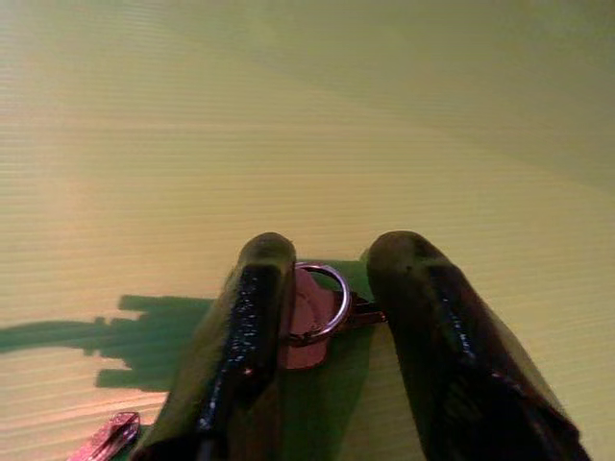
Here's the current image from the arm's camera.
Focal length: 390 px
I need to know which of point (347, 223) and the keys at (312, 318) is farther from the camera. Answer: point (347, 223)
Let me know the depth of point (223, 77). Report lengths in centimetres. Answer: 14.8 cm
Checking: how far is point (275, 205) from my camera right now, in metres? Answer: 0.121 m
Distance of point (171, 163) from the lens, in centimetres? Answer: 12.3 cm
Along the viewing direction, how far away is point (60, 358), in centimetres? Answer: 8.9 cm
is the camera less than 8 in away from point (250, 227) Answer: yes
